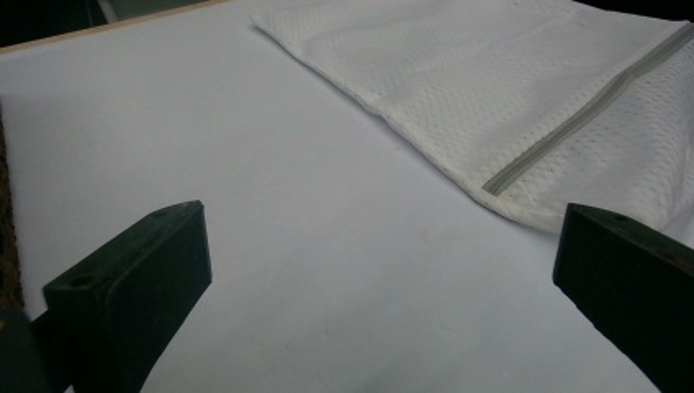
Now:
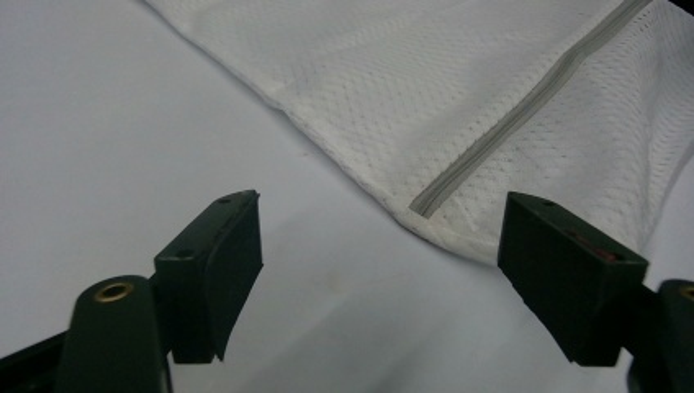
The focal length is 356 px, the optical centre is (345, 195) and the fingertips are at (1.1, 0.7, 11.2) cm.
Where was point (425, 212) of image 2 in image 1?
[494, 191]
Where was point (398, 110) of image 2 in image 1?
[472, 118]
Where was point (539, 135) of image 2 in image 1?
[590, 138]
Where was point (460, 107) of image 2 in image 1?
[524, 117]
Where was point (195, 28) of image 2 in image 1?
[306, 53]
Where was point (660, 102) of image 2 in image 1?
out of view
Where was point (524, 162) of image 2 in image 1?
[576, 158]
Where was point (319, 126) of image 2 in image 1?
[410, 127]
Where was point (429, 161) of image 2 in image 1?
[498, 155]
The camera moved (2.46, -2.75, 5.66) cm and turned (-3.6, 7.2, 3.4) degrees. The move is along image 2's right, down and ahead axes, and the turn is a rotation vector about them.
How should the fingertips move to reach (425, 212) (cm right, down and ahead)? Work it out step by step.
In image 1: (494, 191)
Lens distortion: small
Corrected for the turn = (494, 191) rotated by (3.6, -7.2, -3.4) degrees = (443, 162)
Disparity in y = 162 − 212 = -50 px
Pixels from centre = 162 − 195 = -33 px
Depth = (focal length × move down − pixels from centre × move ahead) / disparity = (356 × (-2.75) − (-33) × 5.66) / (-50) = (-979 − (-186.78)) / (-50) = -792.22 / (-50) = 15.8 cm
Right of the camera = (x − centre x) × depth / focal length = (425 − 345) × 15.8 / 356 = 3.6 cm
Down from the camera = (y − centre y) × depth / focal length = (212 − 195) × 15.8 / 356 = 0.8 cm
Offset = (right, down, depth) − fingertips = (3.6, 0.8, 15.8) − (1.1, 0.7, 11.2) = (2.5, 0.1, 4.6) cm
Would the fingertips close on that exact spot? no
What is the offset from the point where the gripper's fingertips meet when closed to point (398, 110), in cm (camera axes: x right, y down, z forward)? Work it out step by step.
In image 1: (472, 118)
Lens distortion: small
Corrected for the turn = (472, 118) rotated by (3.6, -7.2, -3.4) degrees = (420, 91)
Disparity in x = 420 − 398 = 22 px
Pixels from centre = 420 − 345 = 75 px
Depth = (focal length × move right − pixels from centre × move ahead) / disparity = (356 × 2.46 − 75 × 5.66) / 22 = (875.76 − 424.5) / 22 = 451.26 / 22 = 20.5 cm
Right of the camera = (x − centre x) × depth / focal length = (398 − 345) × 20.5 / 356 = 3.1 cm
Down from the camera = (y − centre y) × depth / focal length = (110 − 195) × 20.5 / 356 = -4.9 cm
Offset = (right, down, depth) − fingertips = (3.1, -4.9, 20.5) − (1.1, 0.7, 11.2) = (2.0, -5.6, 9.3) cm
Would the fingertips close on that exact spot? no
